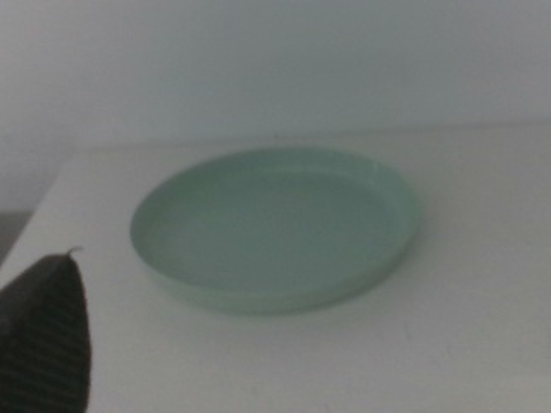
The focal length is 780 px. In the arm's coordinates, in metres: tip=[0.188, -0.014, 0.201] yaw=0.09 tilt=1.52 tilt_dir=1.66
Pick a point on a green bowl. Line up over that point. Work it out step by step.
Green bowl: pixel (278, 226)
Where the gripper would land: below the image
Offset right in the image ≈ -0.024 m
Offset up in the image ≈ 0.359 m
Image right, in the arm's axes = (cos(yaw), sin(yaw)) = (cos(0.09), sin(0.09)) = (0.996, 0.090)
Image up, in the arm's axes = (-sin(yaw), cos(yaw)) = (-0.090, 0.996)
Move = offset right * image right + offset up * image up = -0.024 * (0.996, 0.090) + 0.359 * (-0.090, 0.996) = (-0.056, 0.355) m
Goal = tip + move = (0.188, -0.014) + (-0.056, 0.355) = (0.132, 0.341) m
Distance to move = sqrt((-0.056)^2 + 0.355^2) = 0.359 m
Lined up already (within 0.02 m)? 0.359 >= 0.02, so no
